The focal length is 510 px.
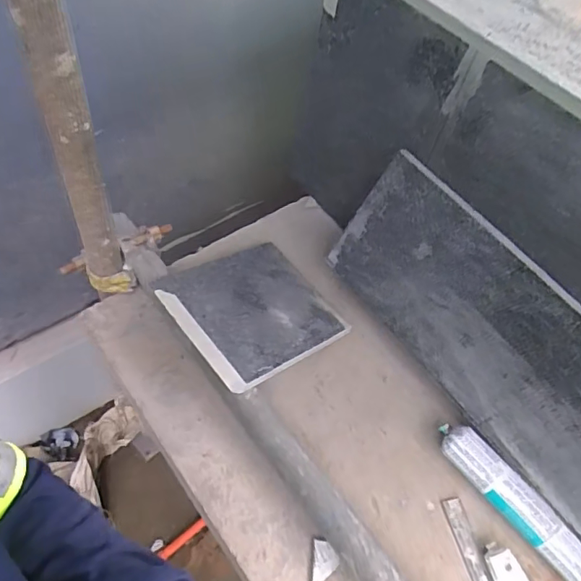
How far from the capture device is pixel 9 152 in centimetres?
77.1

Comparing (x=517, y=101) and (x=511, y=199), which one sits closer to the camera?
(x=517, y=101)

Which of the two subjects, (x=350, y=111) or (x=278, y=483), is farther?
(x=350, y=111)

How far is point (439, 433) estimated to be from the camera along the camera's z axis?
712 mm

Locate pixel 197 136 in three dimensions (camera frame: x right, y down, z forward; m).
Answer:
(-0.216, -0.351, 1.175)

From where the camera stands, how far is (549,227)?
1.944 ft

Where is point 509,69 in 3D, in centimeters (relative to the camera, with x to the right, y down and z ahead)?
(22.0, -22.4, 54.7)

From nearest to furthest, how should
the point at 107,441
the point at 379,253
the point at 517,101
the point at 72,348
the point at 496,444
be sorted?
the point at 517,101 < the point at 496,444 < the point at 379,253 < the point at 72,348 < the point at 107,441

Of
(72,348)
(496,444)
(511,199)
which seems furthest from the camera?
(72,348)

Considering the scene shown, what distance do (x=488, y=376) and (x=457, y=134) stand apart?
0.993 feet

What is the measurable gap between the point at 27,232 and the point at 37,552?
731mm

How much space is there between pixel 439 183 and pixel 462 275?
0.121 meters

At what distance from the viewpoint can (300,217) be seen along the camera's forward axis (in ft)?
3.024

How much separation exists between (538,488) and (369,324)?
11.86 inches

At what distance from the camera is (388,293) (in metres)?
0.748

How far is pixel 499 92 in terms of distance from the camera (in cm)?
56.8

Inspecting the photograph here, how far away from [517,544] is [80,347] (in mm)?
906

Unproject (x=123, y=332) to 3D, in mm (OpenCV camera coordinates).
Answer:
(-259, 66, 770)

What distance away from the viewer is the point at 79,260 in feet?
2.527

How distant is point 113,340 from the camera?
75.1cm

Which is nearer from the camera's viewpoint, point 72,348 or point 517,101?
point 517,101

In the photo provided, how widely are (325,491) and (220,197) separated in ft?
2.677

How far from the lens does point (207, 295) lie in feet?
2.390
